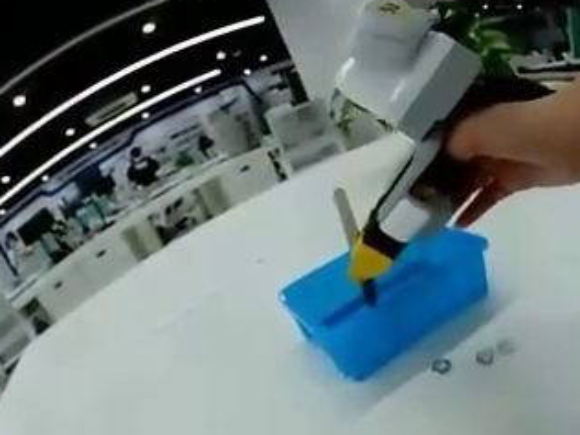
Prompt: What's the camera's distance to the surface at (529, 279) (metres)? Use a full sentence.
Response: The surface at (529, 279) appears at a camera distance of 0.309 m.

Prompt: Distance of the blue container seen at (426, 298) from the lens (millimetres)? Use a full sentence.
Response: The z-distance from the camera to the blue container seen at (426, 298) is 291 mm.

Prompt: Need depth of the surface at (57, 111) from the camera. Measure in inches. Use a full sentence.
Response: The range from the camera to the surface at (57, 111) is 155.8 in.

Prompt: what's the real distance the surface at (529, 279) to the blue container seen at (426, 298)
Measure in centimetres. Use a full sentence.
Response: distance from the surface at (529, 279) to the blue container seen at (426, 298) is roughly 11.5 cm

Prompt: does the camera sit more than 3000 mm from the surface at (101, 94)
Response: Yep.

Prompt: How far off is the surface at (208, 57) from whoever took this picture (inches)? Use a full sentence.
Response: Along the camera's viewing axis, the surface at (208, 57) is 193.5 in out.

